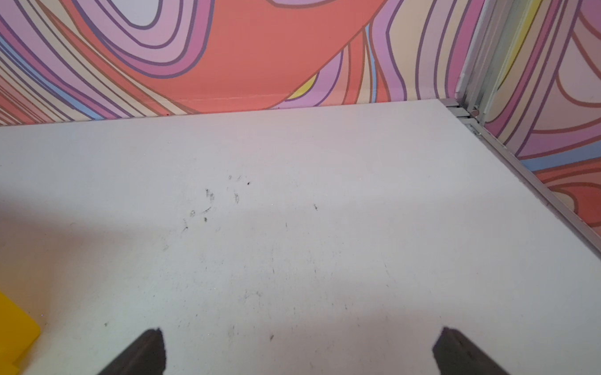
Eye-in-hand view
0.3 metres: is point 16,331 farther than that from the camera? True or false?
False.

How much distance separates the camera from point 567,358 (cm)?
~17.9 centimetres.

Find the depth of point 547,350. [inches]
~7.2 inches.

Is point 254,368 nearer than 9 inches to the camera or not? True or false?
True.

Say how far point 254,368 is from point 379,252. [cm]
~11.7 centimetres.

